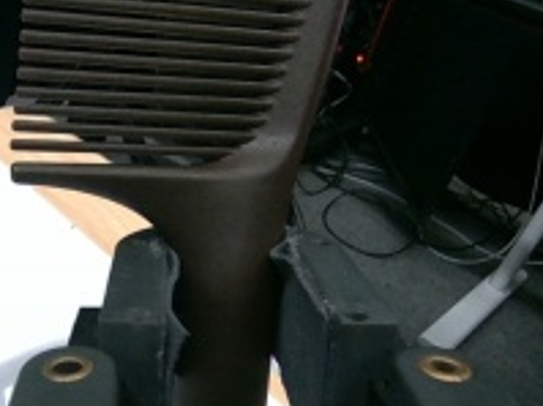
**Question:** Measure how far the dark comb seen at (x=197, y=94) and pixel (x=208, y=361) are from each other.
[1] 3.9 cm
[2] 7.7 cm
**Answer:** 1

**Question:** Measure how far pixel (x=315, y=208) and pixel (x=47, y=290) are from each other.
[1] 326.9 cm
[2] 217.6 cm
[3] 144.8 cm
**Answer:** 3

**Question:** Measure how far pixel (x=140, y=94) and pixel (x=184, y=148) are from each other. I need it in cm.
**Answer:** 0.9 cm

**Question:** Measure how far pixel (x=347, y=232) and pixel (x=238, y=113) are from each other.
[1] 106.5 cm
[2] 69.6 cm
[3] 163.1 cm
**Answer:** 3

**Question:** Which one is more in the foreground, pixel (x=47, y=290) or the dark comb seen at (x=197, y=94)?
[1] the dark comb seen at (x=197, y=94)
[2] pixel (x=47, y=290)
**Answer:** 1

**Question:** Say whether pixel (x=347, y=232) is located less than 400 cm from the camera that shot this.
[1] Yes
[2] No
**Answer:** 1

**Question:** Range to pixel (x=238, y=113)?
[1] 30.5 cm
[2] 16.0 cm
[3] 8.4 cm
**Answer:** 3

